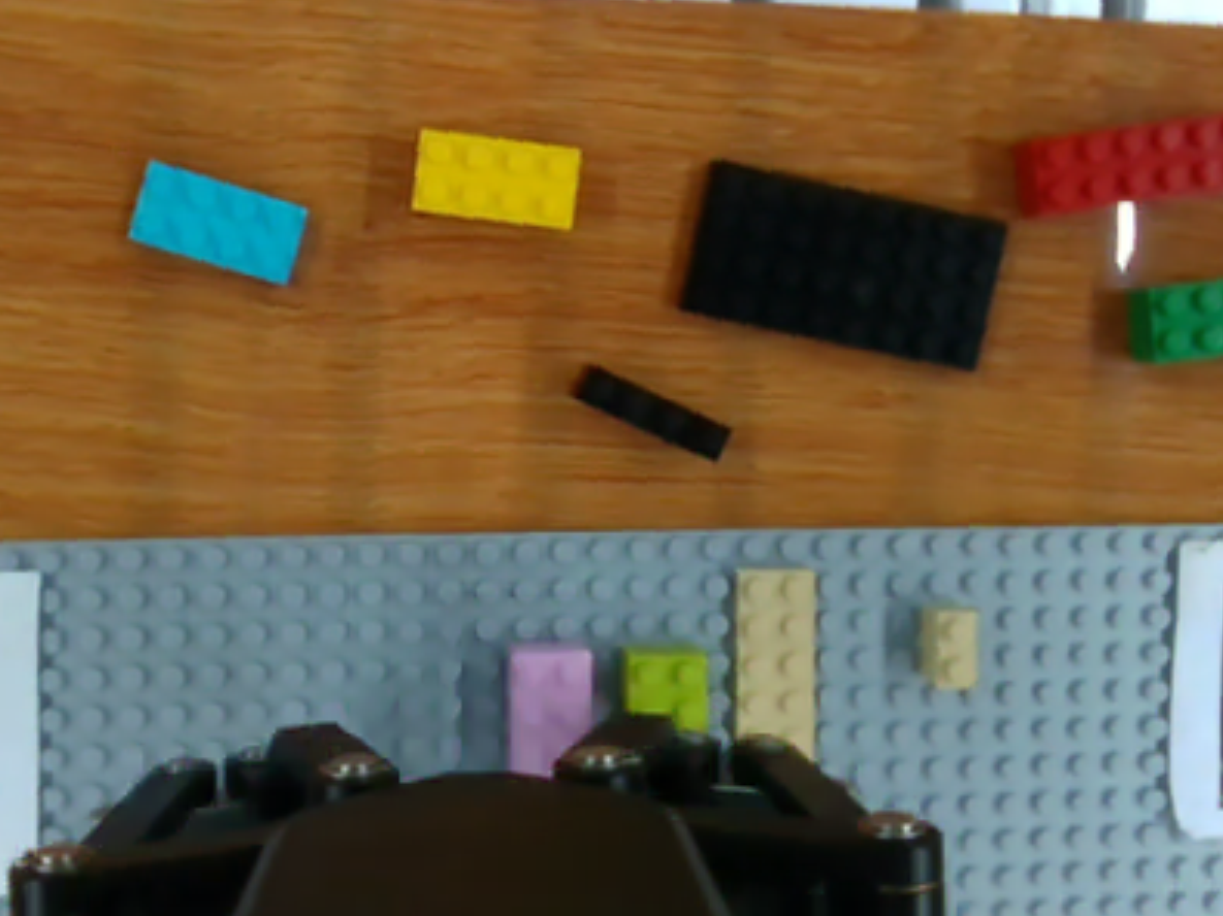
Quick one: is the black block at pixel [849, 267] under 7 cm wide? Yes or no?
yes

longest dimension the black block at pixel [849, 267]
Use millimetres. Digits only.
63

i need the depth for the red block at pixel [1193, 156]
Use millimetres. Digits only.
287

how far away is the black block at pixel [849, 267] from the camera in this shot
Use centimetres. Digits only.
28.8

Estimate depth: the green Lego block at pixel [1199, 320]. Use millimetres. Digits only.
290

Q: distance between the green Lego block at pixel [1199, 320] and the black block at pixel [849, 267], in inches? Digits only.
2.9

